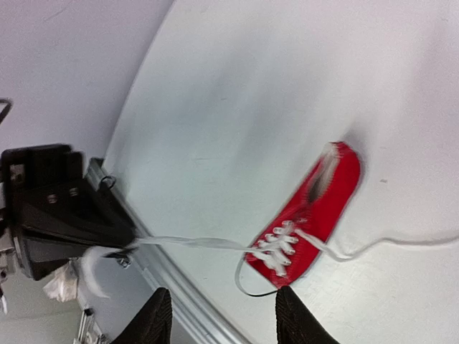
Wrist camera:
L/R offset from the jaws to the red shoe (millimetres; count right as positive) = 104
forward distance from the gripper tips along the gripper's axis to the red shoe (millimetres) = 167
